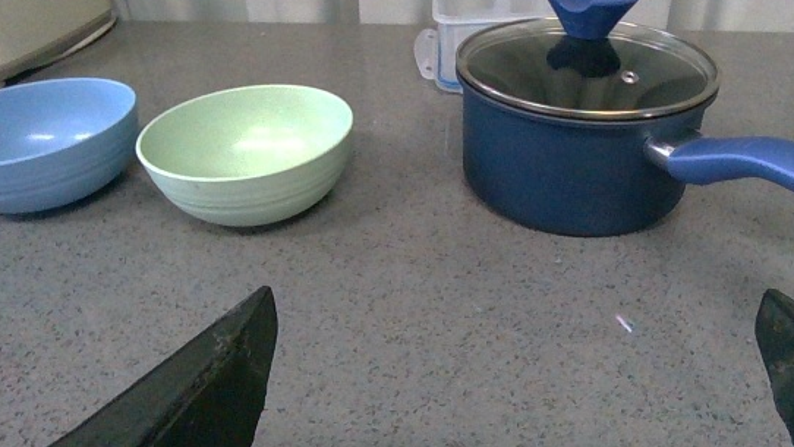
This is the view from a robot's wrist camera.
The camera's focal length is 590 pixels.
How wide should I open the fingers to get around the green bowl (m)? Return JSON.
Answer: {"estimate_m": 0.126}
